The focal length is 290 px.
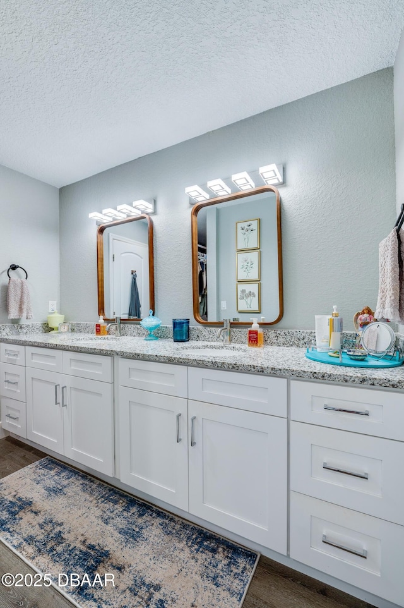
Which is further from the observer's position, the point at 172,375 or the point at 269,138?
the point at 269,138

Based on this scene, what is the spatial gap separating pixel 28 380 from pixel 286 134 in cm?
251

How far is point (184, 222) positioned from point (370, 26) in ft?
4.69

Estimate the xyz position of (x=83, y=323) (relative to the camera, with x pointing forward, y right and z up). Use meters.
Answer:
(2.81, -1.15, -0.19)

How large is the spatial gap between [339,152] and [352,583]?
2012 mm

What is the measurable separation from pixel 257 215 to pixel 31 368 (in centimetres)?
199

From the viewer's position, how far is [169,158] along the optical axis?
2.30 m

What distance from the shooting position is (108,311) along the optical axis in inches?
105

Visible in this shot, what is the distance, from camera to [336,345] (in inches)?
54.7

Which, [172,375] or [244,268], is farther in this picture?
[244,268]

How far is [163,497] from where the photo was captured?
4.98ft

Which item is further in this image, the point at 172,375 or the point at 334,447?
the point at 172,375

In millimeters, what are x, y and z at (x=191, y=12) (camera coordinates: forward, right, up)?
(1271, -46, 1277)

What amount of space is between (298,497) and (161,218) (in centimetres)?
201

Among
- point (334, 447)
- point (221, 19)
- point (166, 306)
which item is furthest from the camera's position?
point (166, 306)

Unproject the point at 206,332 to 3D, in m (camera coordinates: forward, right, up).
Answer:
(2.09, 0.03, -0.21)

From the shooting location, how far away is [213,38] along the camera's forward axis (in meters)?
1.39

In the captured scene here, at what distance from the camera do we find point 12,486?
1.81 m

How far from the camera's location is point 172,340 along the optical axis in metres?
2.16

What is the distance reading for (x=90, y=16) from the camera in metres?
1.28

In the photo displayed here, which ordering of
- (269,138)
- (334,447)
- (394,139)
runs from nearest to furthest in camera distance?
1. (334,447)
2. (394,139)
3. (269,138)

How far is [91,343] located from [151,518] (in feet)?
3.70

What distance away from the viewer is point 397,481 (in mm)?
978
